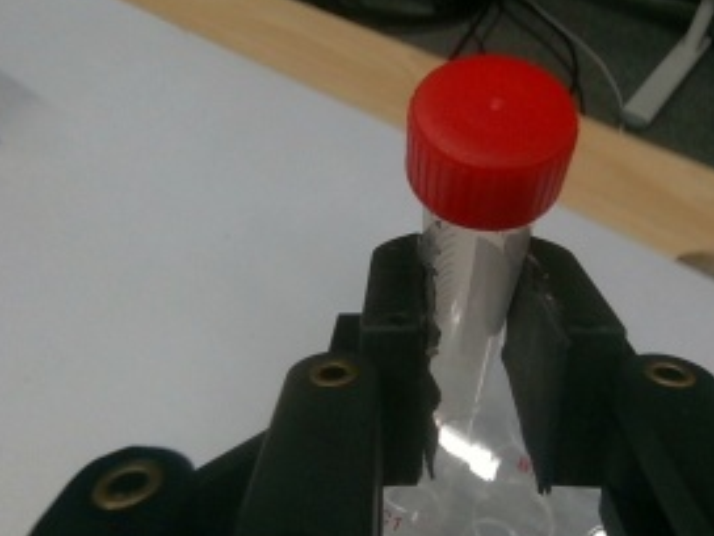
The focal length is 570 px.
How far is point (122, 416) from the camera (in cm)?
21.0
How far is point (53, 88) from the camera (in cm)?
33.0
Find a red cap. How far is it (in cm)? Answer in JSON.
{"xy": [492, 109], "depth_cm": 5.6}
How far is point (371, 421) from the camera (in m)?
0.063
